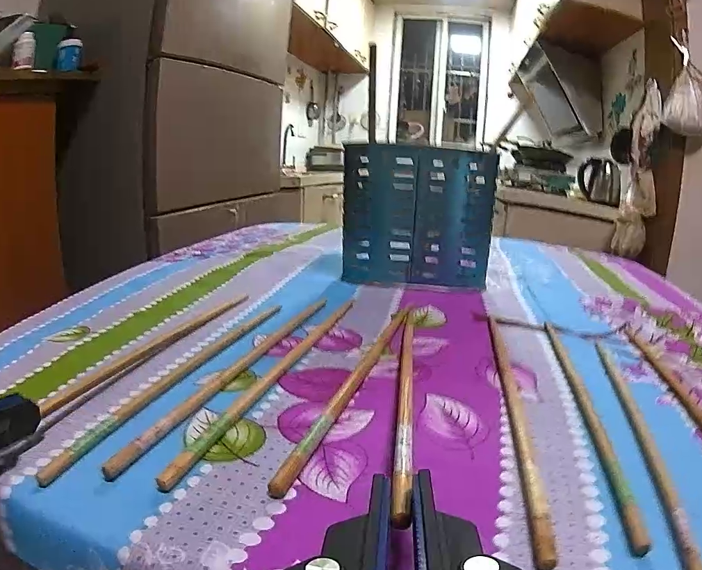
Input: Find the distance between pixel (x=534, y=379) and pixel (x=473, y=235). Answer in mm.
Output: Somewhere around 194mm.
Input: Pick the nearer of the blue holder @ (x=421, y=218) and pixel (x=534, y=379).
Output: Pixel (x=534, y=379) is closest.
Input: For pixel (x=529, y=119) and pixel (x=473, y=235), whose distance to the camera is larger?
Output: Pixel (x=529, y=119), I'd say.
